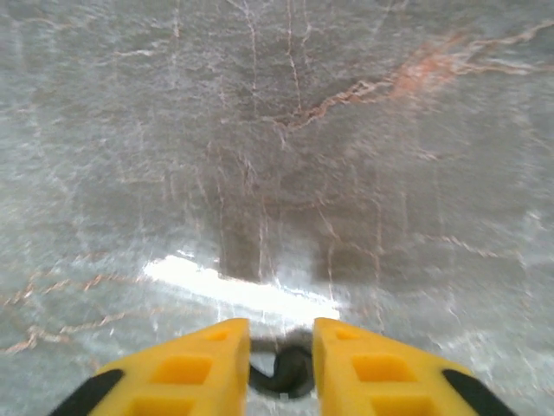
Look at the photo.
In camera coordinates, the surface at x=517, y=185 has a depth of 9.2 cm.
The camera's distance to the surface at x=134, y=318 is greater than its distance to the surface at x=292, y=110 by 2.6 cm.
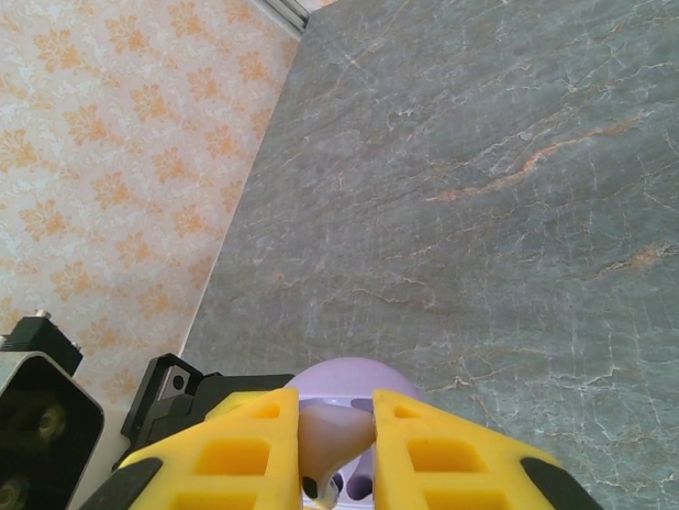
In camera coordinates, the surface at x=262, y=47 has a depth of 73.9 cm.
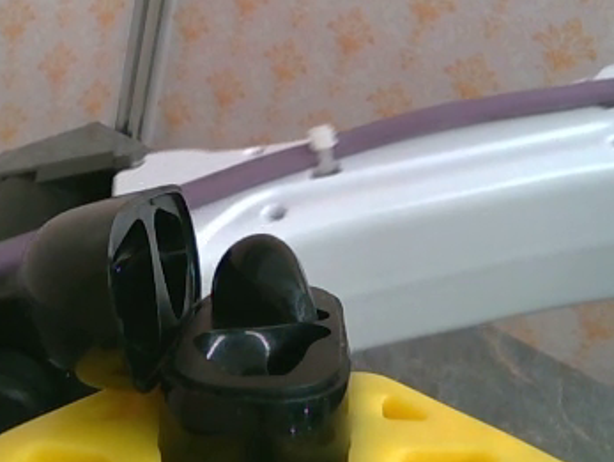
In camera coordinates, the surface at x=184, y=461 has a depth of 7.1 cm.
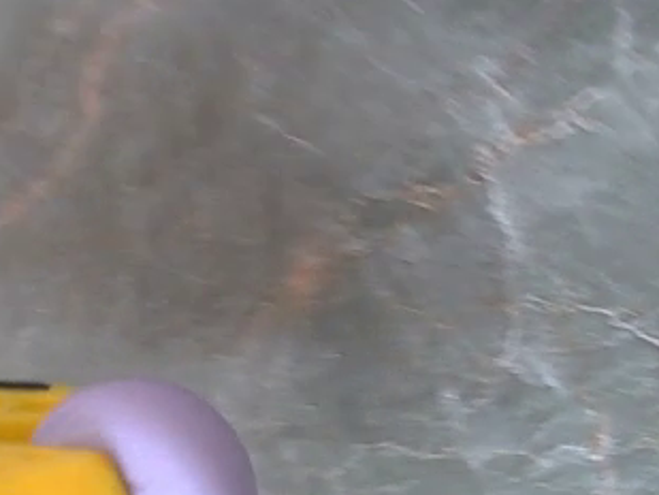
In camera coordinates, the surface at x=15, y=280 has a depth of 33.1 cm.
